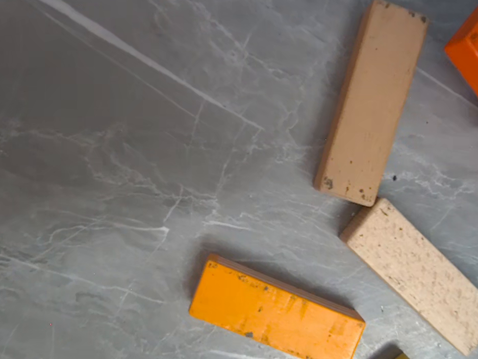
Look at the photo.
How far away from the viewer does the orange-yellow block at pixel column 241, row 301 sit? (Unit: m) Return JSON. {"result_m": 0.168}
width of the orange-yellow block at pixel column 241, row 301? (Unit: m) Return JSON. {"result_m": 0.030}
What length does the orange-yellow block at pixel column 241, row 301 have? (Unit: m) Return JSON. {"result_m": 0.085}
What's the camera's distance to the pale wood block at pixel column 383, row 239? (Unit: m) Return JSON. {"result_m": 0.170}
